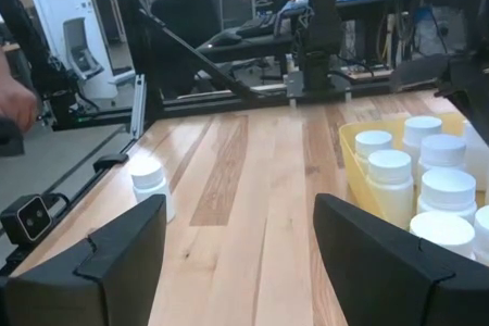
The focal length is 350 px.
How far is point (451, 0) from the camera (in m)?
0.302
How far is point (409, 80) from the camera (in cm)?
28.5
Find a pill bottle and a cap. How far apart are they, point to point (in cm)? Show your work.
Pill bottle: at (388, 177), depth ≈ 31.1 cm
Cap: at (374, 140), depth ≈ 35.7 cm
Difference across the image ≈ 3.5 cm
Depth difference = 35.7 - 31.1 = 4.6 cm
Distance = sqrt(difference across the image^2 + depth difference^2) = sqrt(3.5^2 + 4.6^2) = 5.8 cm
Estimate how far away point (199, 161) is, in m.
0.566
